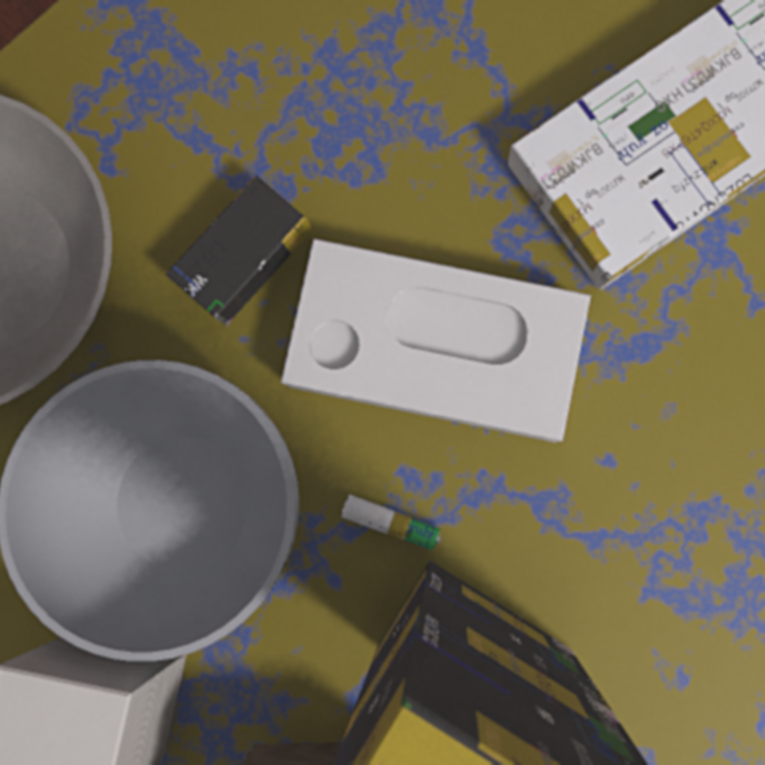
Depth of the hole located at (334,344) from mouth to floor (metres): 0.006 meters
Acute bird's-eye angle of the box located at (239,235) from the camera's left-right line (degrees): 49 deg
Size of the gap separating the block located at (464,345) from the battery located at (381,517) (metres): 0.042 meters
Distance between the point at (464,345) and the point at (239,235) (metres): 0.112 meters
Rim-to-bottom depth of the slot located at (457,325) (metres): 0.005 meters
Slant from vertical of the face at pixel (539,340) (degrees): 90 deg
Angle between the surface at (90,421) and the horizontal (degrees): 59 deg
